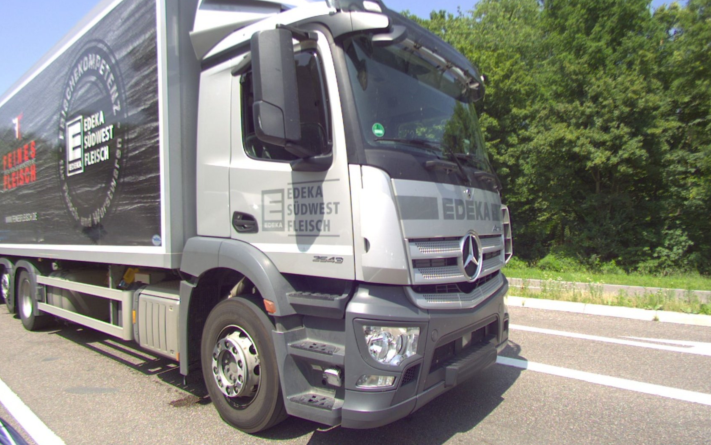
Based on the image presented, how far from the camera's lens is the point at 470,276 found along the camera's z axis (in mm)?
3107

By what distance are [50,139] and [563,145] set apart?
1987 centimetres

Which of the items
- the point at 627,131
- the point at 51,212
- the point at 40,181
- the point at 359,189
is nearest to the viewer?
the point at 359,189

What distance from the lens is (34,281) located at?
19.7ft

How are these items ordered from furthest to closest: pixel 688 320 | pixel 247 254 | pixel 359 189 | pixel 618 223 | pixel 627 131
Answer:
pixel 618 223
pixel 627 131
pixel 688 320
pixel 247 254
pixel 359 189

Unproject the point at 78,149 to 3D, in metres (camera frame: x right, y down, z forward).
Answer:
(-3.04, -0.77, 4.57)

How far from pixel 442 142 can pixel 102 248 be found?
148 inches

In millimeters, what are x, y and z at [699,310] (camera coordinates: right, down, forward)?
(5329, 1324, 6672)

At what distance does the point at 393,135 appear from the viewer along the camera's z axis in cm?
260

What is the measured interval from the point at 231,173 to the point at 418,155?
4.53 ft

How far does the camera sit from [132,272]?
4925 mm

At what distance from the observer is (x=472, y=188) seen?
3.12 meters

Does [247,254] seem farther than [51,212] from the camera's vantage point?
No

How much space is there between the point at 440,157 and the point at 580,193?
73.2 feet

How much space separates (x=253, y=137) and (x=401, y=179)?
1258 mm

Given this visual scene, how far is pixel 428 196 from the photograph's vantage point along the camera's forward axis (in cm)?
276

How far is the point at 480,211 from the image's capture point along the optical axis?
324 centimetres

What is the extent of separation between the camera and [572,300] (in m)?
7.79

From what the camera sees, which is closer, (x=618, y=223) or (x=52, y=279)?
(x=52, y=279)

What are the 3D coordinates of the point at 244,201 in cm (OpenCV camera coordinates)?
(-81, -15, 308)

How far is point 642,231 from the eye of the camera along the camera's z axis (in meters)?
20.7

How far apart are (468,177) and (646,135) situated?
78.4 feet

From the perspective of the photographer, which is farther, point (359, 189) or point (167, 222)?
point (167, 222)
